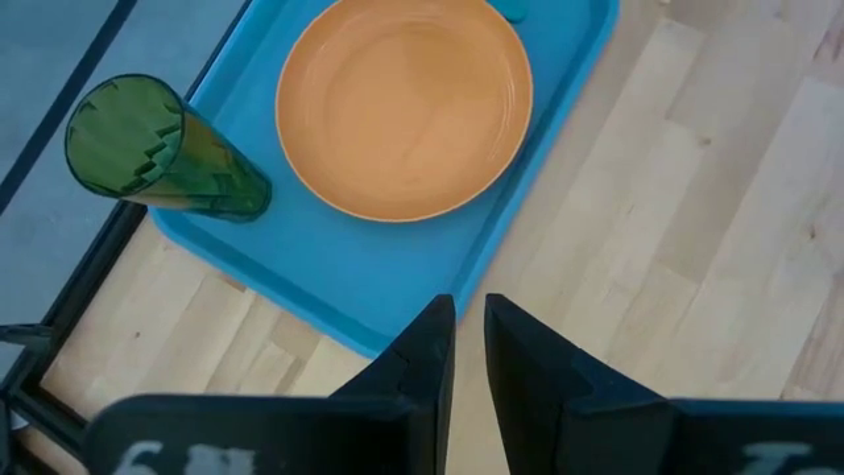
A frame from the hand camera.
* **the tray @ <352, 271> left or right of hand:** left
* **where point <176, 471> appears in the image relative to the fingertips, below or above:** below
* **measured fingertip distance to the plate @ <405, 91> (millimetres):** 368
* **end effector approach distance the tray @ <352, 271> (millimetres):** 287
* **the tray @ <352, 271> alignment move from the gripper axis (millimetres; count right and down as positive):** [-83, 114]
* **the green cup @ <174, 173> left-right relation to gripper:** left
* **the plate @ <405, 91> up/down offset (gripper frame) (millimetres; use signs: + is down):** -51
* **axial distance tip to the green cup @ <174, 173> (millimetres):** 192
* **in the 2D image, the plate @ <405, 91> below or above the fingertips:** above
